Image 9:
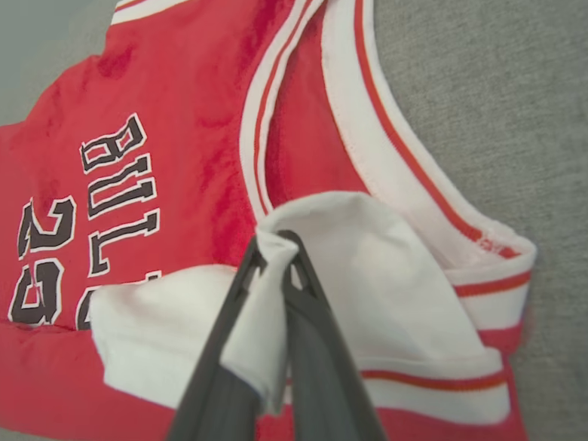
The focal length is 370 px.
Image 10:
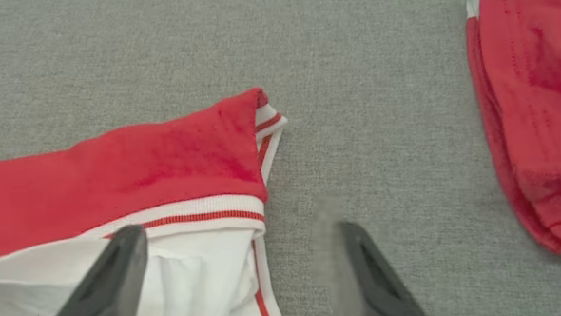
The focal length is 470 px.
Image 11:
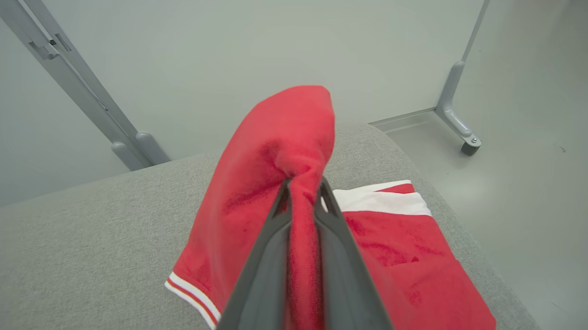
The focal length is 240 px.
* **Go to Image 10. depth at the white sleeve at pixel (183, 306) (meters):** 0.158
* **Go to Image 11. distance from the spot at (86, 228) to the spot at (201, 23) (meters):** 0.445
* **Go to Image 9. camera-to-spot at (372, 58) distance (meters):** 0.154
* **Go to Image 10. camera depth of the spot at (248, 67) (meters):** 0.269
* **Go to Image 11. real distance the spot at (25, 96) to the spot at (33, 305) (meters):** 0.525
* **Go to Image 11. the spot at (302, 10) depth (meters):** 0.528
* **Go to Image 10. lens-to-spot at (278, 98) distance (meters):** 0.254
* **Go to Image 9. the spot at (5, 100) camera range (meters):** 0.412
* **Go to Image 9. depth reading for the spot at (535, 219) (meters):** 0.116
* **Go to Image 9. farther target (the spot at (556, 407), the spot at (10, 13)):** spot at (10, 13)
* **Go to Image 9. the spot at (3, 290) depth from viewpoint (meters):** 0.250
